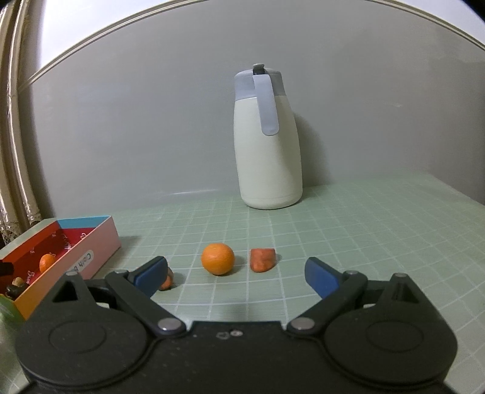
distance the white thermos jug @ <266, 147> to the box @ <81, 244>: 13.1 inches
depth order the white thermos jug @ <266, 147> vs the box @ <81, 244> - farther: The white thermos jug
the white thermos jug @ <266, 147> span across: 4.7 inches
